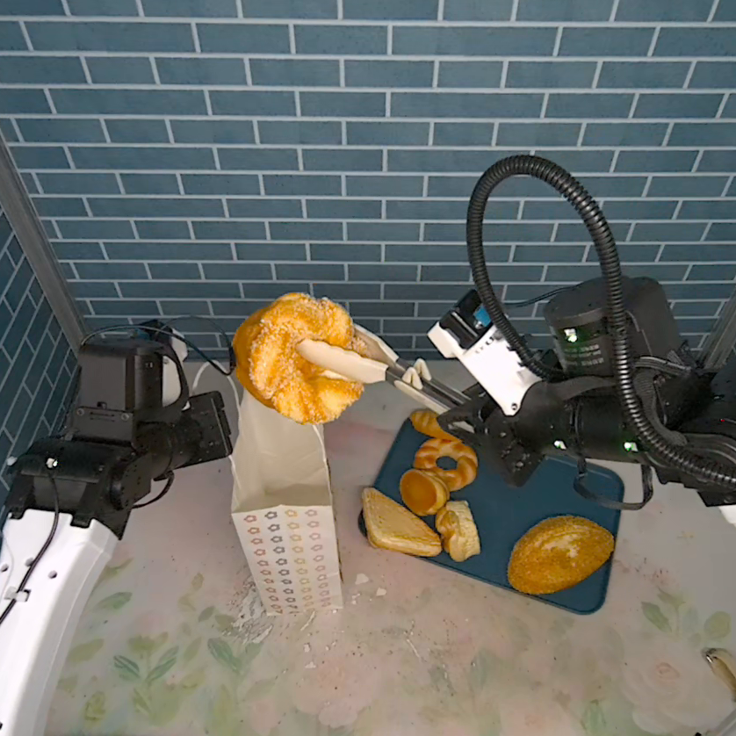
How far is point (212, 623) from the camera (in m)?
0.92
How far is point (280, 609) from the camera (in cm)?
90.3
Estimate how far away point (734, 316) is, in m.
1.18
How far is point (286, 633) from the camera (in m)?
0.91
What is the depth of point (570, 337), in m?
0.41
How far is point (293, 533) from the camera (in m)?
0.75
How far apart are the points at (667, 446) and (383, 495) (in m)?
0.66
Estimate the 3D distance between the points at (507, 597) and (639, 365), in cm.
62.1
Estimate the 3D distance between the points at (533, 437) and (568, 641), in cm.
52.8
